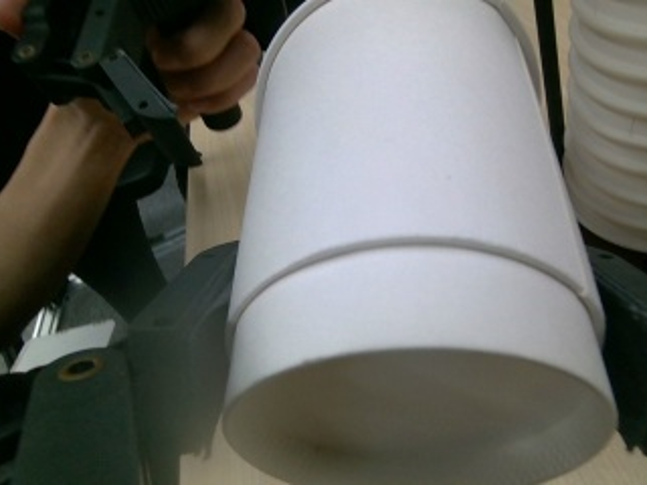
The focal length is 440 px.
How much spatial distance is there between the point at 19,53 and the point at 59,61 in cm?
1.1

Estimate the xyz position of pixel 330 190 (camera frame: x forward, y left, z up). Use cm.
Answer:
(6.0, -0.1, 0.7)

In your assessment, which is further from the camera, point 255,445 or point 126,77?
point 126,77

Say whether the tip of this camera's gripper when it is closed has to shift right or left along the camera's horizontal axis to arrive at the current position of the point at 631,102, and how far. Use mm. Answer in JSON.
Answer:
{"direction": "right", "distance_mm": 77}

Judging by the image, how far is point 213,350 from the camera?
0.066 meters

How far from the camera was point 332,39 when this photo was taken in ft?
0.272

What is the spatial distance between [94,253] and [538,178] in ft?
1.439

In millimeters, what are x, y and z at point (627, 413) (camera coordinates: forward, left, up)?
(64, -48, -27)

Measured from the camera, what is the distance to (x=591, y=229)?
0.586ft

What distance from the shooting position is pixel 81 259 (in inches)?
17.00

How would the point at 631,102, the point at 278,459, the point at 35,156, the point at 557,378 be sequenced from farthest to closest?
the point at 35,156 > the point at 631,102 > the point at 278,459 > the point at 557,378

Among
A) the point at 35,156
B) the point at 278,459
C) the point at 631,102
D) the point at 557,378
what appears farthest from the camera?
the point at 35,156

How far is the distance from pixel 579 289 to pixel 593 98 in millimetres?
117

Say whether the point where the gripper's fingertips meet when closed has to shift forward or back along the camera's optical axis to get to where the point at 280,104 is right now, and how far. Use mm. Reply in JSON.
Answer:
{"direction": "back", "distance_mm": 27}

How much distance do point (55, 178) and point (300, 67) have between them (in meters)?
0.235

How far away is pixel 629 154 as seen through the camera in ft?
0.458

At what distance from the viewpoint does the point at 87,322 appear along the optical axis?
1.318 metres

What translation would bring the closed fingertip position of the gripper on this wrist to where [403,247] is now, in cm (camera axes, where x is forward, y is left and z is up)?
(-5.8, 0.9, 0.8)

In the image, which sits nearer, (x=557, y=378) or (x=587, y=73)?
(x=557, y=378)

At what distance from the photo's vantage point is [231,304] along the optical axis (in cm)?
6.4

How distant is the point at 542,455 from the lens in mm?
68

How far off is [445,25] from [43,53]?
0.133 metres

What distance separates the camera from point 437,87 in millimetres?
69

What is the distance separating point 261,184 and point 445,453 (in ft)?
0.184

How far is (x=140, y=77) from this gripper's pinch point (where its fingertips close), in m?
0.096

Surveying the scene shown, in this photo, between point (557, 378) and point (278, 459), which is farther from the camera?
point (278, 459)

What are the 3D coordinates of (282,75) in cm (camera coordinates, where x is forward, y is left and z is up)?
(8.9, 0.8, 3.4)
